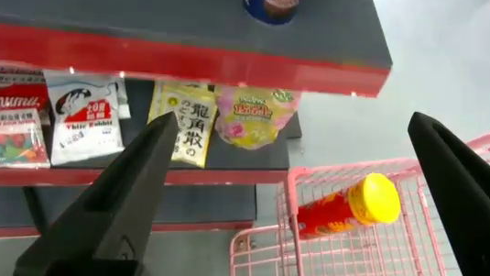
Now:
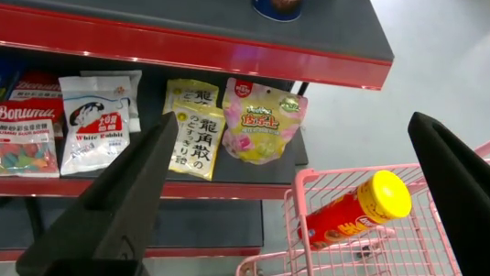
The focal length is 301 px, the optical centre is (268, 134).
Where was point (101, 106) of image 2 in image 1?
[87, 93]
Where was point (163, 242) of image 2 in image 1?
[159, 218]
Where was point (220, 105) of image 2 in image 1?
[212, 90]
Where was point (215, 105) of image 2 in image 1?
[207, 89]
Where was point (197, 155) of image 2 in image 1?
[189, 142]
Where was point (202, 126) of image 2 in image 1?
[194, 112]
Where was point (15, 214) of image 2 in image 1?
[11, 193]
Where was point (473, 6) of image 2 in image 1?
out of view
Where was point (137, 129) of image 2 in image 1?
[127, 116]
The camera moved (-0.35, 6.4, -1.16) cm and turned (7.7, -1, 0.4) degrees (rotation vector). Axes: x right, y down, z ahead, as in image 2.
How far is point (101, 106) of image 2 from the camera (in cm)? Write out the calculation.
In image 1: (87, 93)
Lens distortion: small
With the camera's turn undone = (87, 93) rotated by (-7.7, 1, -0.4) degrees = (95, 135)
Parallax in y = 135 − 106 = 29 px
Pixels from centre = 135 − 134 = 1 px
Depth = (focal length × move down − pixels from centre × move ahead) ÷ parallax = (301 × 6.4 − 1 × (-1.16)) ÷ 29 = (1926.4 − (-1.16)) ÷ 29 = 1927.56 ÷ 29 = 66.5 cm
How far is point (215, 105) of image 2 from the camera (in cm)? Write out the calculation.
In image 1: (207, 89)
Lens distortion: small
With the camera's turn undone = (207, 89) rotated by (-7.7, 1, -0.4) degrees = (213, 130)
Parallax in y = 130 − 105 = 25 px
Pixels from centre = 130 − 134 = -4 px
Depth = (focal length × move down − pixels from centre × move ahead) ÷ parallax = (301 × 6.4 − (-4) × (-1.16)) ÷ 25 = (1926.4 − 4.64) ÷ 25 = 1921.76 ÷ 25 = 76.9 cm
